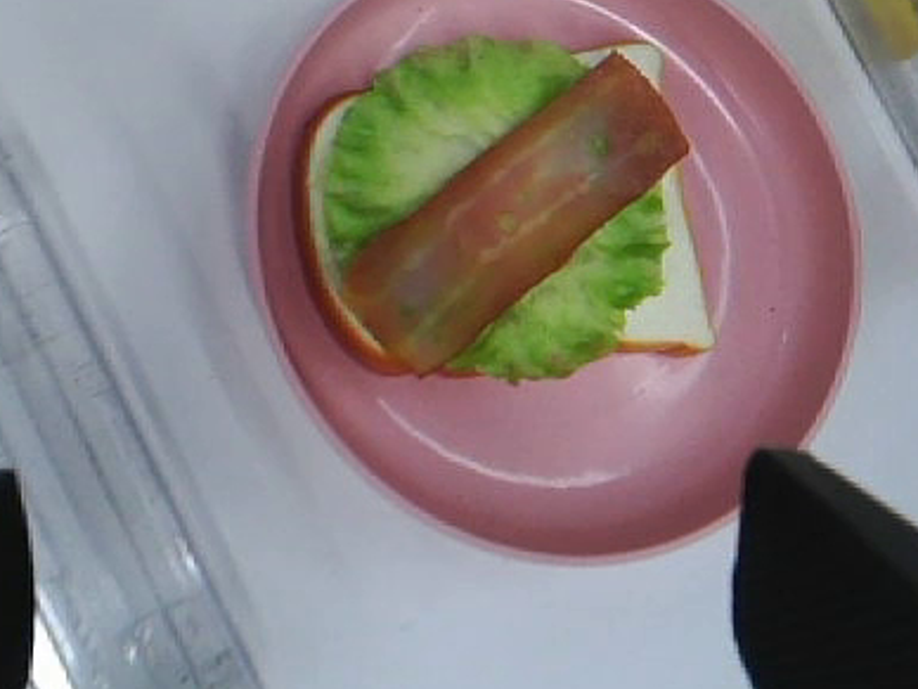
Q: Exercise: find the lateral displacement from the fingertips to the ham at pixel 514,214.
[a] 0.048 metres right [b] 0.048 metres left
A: a
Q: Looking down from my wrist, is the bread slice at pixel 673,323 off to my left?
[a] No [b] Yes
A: a
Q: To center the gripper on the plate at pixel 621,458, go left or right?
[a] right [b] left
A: a
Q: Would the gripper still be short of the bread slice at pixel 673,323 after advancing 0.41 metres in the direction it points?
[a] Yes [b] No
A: b
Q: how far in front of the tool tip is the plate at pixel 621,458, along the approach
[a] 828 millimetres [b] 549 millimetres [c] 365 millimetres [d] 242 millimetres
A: d
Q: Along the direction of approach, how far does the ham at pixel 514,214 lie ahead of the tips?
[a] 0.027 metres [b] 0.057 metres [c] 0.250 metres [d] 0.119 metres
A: c
